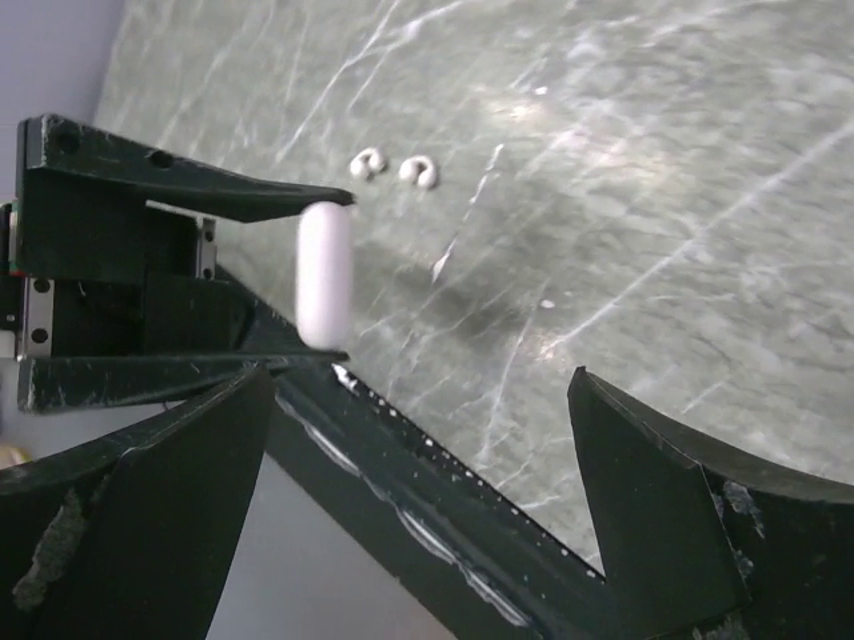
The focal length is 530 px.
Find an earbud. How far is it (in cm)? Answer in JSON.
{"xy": [419, 170], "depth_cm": 39.7}
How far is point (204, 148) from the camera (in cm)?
52.1
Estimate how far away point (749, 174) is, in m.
0.292
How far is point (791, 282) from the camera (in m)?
0.284
